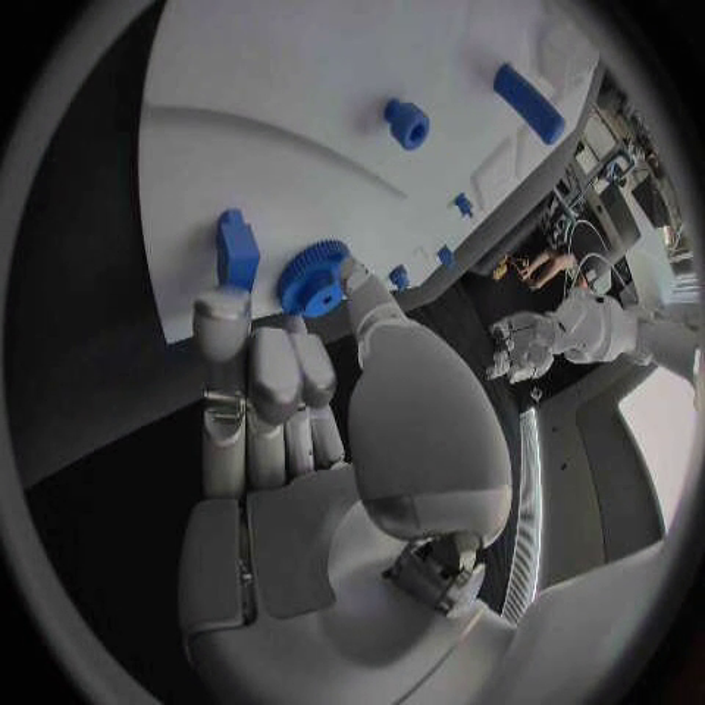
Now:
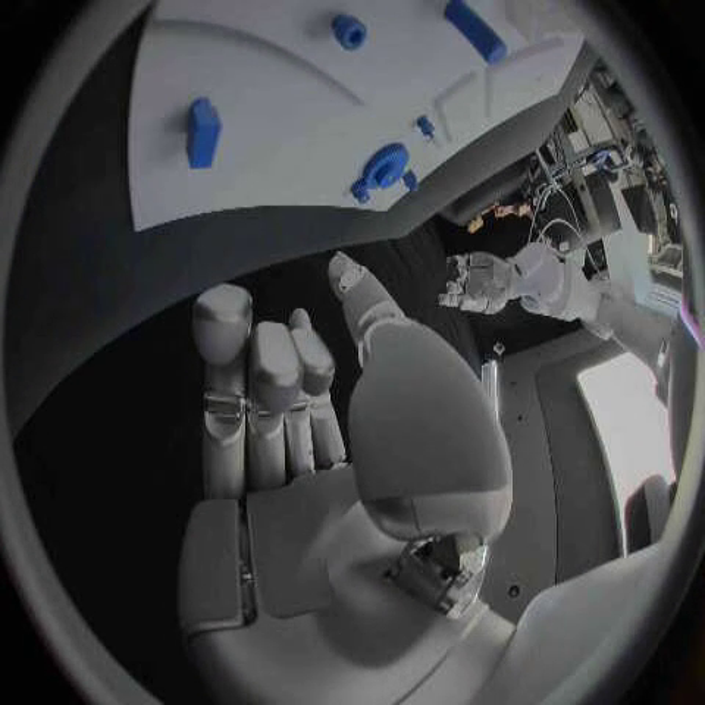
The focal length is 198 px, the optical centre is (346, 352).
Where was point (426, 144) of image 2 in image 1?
[462, 219]
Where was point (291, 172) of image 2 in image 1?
hidden
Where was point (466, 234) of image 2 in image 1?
[492, 282]
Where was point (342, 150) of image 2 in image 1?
[383, 244]
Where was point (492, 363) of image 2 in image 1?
[531, 411]
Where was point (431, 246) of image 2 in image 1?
[459, 301]
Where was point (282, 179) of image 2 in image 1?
hidden
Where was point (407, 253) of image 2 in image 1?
[437, 313]
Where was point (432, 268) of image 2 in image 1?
[462, 323]
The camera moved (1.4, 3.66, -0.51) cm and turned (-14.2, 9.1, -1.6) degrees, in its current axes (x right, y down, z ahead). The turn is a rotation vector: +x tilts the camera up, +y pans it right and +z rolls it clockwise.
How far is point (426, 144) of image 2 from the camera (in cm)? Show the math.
In image 1: (462, 219)
Lens distortion: too large to triangulate
Estimated depth ≈ 18.8 cm
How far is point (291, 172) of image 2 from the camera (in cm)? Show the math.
In image 1: hidden, so can't triangulate
Estimated depth ≈ 14.4 cm
